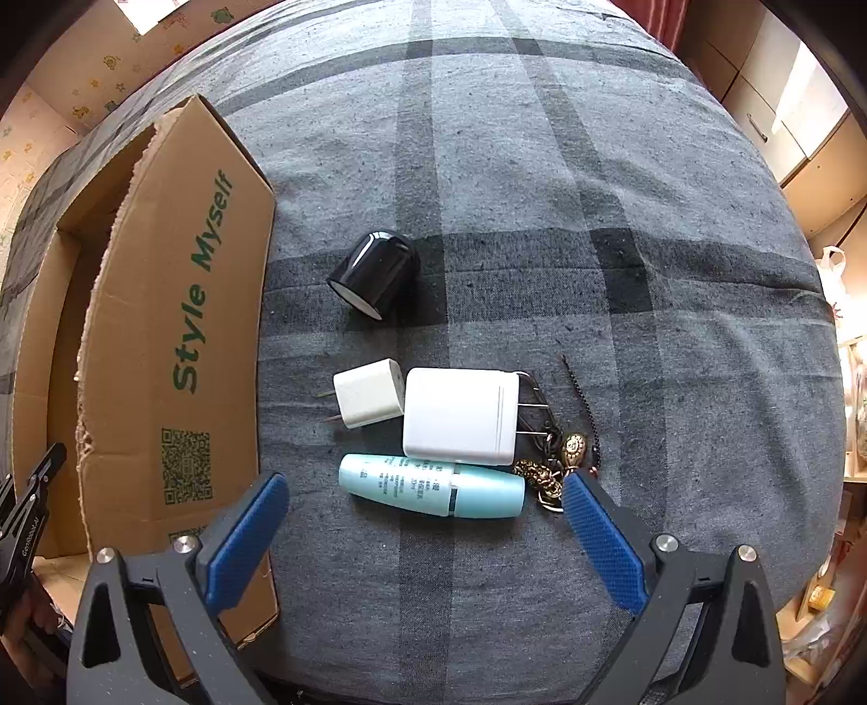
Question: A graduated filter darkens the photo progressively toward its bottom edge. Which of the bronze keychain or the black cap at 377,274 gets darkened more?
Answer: the bronze keychain

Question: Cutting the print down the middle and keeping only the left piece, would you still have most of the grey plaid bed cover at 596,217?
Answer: no

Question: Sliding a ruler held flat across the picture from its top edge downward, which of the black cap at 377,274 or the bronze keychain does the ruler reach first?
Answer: the black cap

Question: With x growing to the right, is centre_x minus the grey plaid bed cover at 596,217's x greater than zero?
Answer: no

